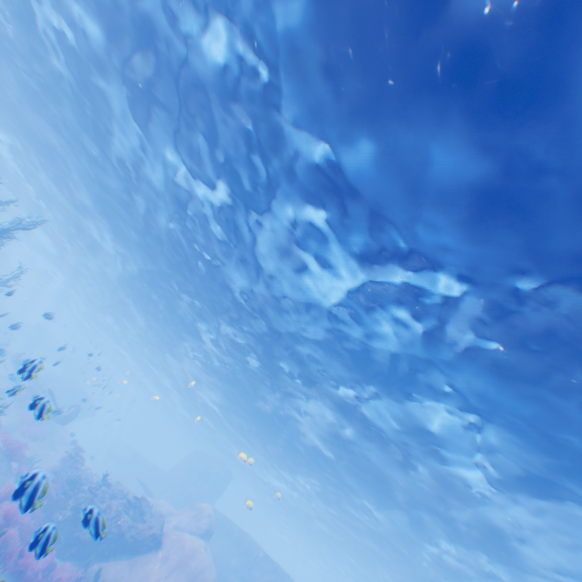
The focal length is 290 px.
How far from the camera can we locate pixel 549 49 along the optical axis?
5.46 m

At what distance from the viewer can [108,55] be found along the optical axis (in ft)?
39.9

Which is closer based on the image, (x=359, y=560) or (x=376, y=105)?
(x=376, y=105)

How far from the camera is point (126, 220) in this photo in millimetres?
19578

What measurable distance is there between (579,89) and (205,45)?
32.7 feet

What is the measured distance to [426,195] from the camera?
8.07m

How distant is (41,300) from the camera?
2687 inches

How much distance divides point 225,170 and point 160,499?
2857 cm

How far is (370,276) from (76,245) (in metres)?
30.8

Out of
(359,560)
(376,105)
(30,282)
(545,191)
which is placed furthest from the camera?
(30,282)

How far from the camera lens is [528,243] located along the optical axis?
288 inches

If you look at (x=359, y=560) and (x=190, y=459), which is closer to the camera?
(x=359, y=560)

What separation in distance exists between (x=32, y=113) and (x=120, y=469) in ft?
131

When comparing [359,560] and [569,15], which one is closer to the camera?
[569,15]

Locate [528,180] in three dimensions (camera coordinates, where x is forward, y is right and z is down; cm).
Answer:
(666, 544, -253)

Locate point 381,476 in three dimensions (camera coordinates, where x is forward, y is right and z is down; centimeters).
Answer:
(1866, 580, 1186)

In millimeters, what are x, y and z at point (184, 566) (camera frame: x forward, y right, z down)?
(14672, -5387, 13915)

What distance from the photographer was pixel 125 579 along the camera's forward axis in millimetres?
13492

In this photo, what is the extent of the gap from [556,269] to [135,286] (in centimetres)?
2747

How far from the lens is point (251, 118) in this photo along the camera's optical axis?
991cm

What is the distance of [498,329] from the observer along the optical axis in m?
8.98

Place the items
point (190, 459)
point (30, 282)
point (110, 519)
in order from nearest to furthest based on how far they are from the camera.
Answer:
point (110, 519) → point (190, 459) → point (30, 282)

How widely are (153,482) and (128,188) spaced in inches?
1396
